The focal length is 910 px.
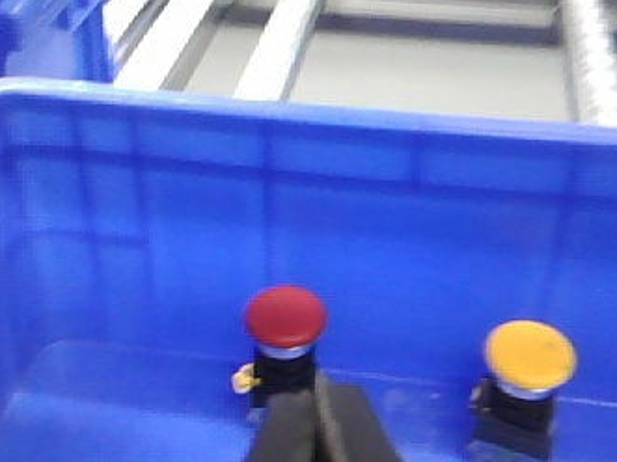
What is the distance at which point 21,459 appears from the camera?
1.451ft

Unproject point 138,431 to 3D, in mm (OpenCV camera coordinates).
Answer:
(-84, 99, 455)

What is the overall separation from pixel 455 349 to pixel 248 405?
0.356 ft

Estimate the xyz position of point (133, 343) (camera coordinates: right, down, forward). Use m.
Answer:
(-0.095, 0.061, 0.495)

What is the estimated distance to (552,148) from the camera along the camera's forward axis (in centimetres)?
38.6

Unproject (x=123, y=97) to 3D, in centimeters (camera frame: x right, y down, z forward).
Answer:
(-8.3, -6.0, 41.0)

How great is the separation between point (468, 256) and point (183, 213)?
0.14 meters

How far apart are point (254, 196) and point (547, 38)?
664mm

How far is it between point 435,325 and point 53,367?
202 mm

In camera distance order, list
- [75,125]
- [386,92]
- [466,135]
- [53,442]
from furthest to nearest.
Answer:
[386,92] → [53,442] → [75,125] → [466,135]

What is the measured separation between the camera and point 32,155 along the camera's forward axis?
0.43 meters

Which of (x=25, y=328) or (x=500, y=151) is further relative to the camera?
(x=25, y=328)

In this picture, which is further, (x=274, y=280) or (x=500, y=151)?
(x=274, y=280)

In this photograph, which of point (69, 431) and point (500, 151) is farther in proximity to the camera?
point (69, 431)

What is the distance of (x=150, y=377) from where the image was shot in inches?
18.96

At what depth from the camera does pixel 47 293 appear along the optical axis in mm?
480

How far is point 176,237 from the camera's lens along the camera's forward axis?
1.470ft

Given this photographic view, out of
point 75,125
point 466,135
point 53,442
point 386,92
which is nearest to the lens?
point 466,135

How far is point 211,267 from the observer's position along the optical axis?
455 millimetres

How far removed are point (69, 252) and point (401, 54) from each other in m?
0.59

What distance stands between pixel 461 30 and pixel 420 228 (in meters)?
0.64

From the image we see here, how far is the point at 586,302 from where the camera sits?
432 millimetres

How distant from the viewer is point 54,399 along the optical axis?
470 mm
